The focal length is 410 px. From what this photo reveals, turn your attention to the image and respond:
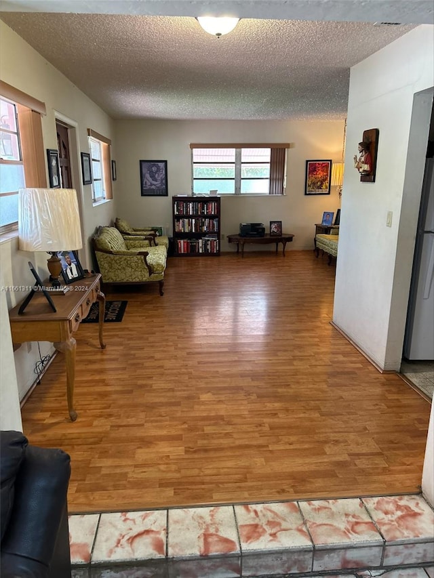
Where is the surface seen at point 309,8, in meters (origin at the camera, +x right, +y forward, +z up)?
(0.33, 1.46, 0.99)

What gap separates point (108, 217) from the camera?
681 centimetres

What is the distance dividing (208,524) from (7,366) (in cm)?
105

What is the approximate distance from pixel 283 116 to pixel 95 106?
10.2 feet

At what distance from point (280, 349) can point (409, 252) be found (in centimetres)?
131

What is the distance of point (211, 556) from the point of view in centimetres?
161

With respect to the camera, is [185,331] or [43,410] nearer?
[43,410]

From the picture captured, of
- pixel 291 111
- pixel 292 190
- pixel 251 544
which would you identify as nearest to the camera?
pixel 251 544

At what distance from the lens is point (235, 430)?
243 cm

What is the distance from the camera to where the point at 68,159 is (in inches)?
179

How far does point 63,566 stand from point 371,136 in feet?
10.9

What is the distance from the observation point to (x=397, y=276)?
118 inches

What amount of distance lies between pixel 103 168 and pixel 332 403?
5.78 meters

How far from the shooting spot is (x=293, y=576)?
1664 mm

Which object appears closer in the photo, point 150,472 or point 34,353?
point 150,472

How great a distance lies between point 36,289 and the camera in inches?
112

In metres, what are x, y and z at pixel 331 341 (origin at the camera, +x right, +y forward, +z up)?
(1.05, 3.80, -0.48)

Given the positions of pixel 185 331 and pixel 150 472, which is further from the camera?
pixel 185 331

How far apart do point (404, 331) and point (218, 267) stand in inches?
163

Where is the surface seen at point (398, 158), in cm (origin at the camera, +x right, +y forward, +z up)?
(127, 290, 92)

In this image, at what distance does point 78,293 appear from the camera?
9.52 ft

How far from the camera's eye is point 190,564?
1615 millimetres

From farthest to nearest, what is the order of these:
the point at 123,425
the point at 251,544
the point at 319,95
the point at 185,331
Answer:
the point at 319,95
the point at 185,331
the point at 123,425
the point at 251,544
